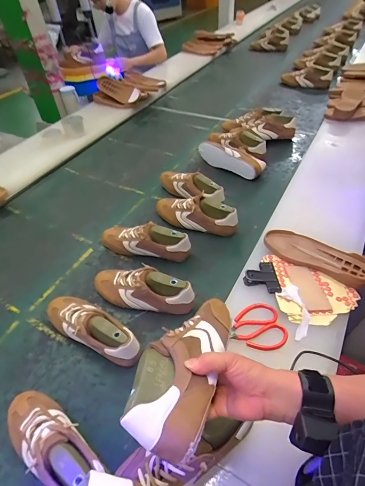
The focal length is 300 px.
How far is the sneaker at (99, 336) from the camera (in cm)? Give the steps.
Edges: (48, 304), (139, 355)
Real size parallel to the image plane ≈ 23.2 cm
Apparent size = √((139 - 48)² + (355 - 304)²) = 104 px
Distance = focal length · real size / apparent size = 300 · 23.2 / 104 = 66.9 cm
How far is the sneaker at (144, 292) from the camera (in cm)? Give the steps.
Edges: (94, 281), (194, 293)
Real size parallel to the image plane ≈ 24.9 cm
Apparent size = √((194 - 94)² + (293 - 281)²) = 101 px
Distance = focal length · real size / apparent size = 300 · 24.9 / 101 = 74.0 cm
